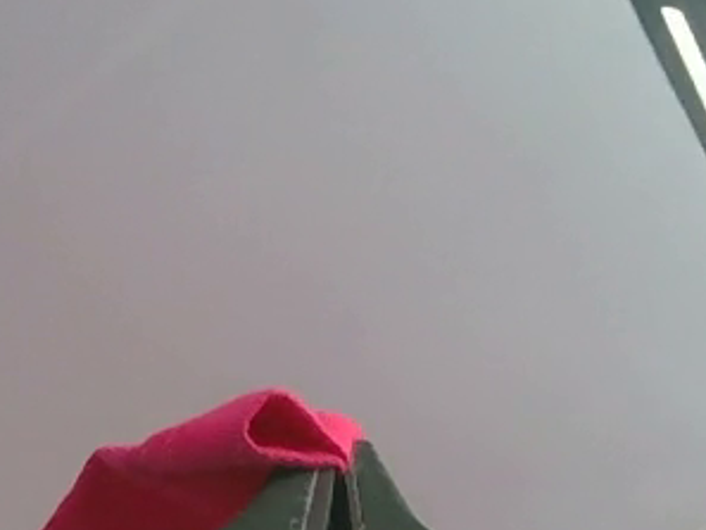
1. Compute the depth of point [531, 41] in camera coordinates. Give it in mm. Just the number.
825
2. So is point [1, 39] further from the camera than 900 mm, would you say?
nope
3. Can you tell how far point [136, 362] is from the camera (mm)? Just the number.
824
4. Estimate how far from the lens point [355, 326] is. Give it in mm. Just the number.
872
5. Quick one: depth of point [414, 524] (mm)? Just the number.
101
